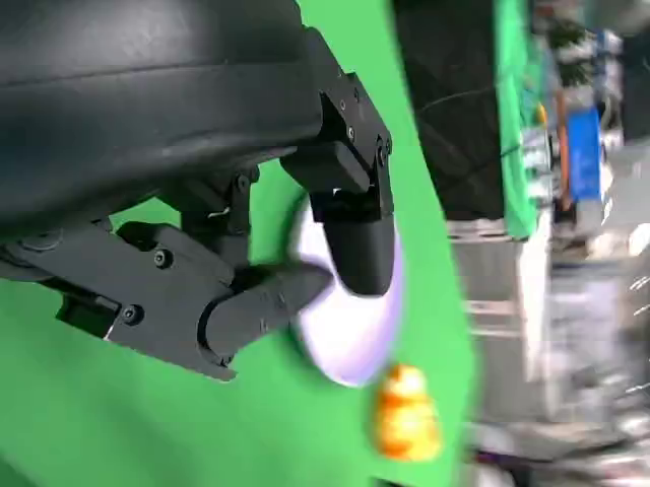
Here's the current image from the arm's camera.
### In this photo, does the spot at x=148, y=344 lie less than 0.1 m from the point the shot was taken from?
Yes

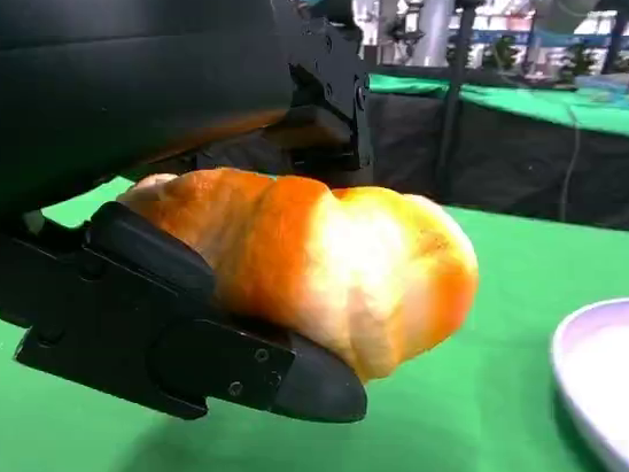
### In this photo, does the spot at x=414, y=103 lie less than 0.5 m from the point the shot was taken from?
No

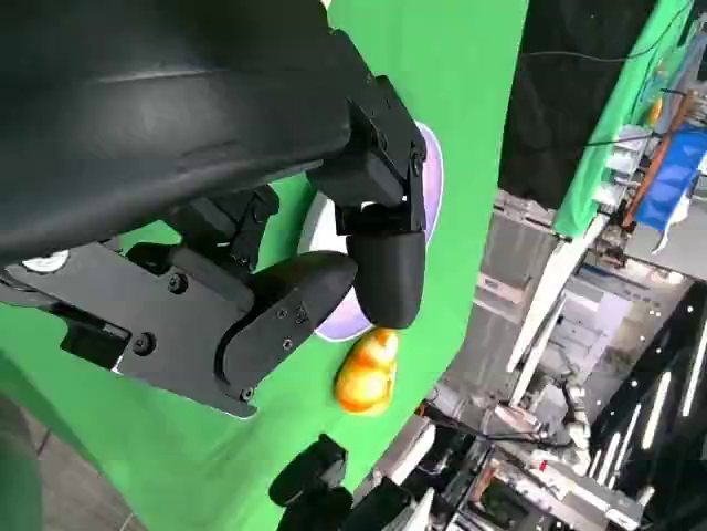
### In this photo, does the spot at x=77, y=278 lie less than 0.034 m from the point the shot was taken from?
No

